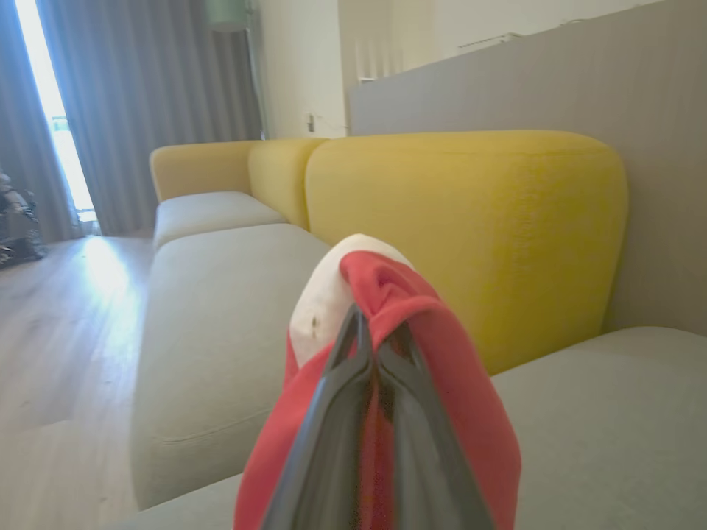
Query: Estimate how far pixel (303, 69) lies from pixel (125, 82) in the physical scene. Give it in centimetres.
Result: 174.2 centimetres
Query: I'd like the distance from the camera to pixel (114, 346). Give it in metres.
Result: 1.354 metres
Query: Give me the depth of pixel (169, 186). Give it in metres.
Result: 2.540 metres
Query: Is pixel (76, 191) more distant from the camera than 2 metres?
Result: yes
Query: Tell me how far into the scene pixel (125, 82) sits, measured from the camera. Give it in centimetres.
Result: 293.2 centimetres
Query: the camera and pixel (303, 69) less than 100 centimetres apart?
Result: no
